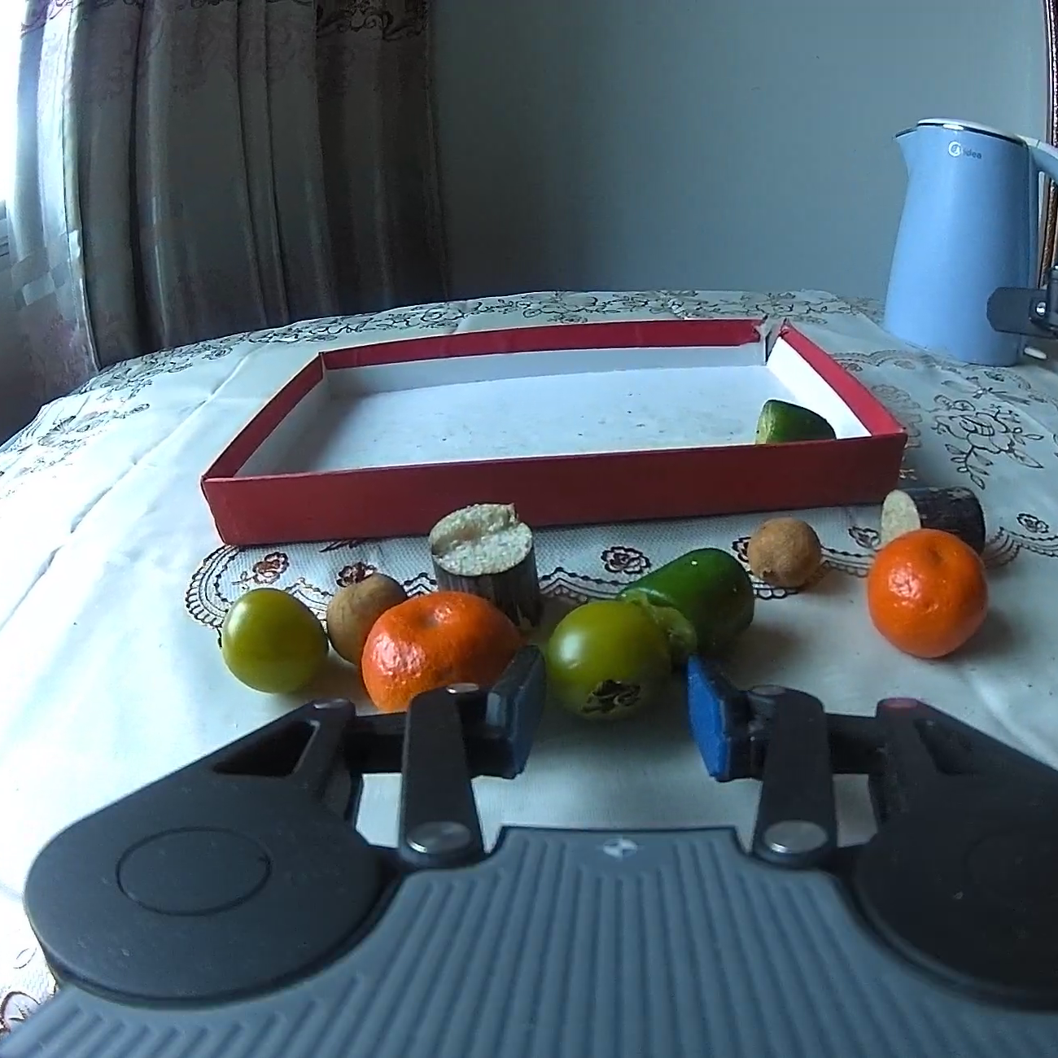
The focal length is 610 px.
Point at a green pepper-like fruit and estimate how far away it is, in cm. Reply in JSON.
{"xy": [701, 595], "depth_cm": 17.4}
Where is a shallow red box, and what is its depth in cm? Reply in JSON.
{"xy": [555, 493], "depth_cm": 23.7}
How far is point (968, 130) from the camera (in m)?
0.396
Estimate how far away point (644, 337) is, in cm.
39.9
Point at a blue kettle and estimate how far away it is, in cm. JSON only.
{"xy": [974, 245], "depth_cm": 44.2}
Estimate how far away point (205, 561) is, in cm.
22.7
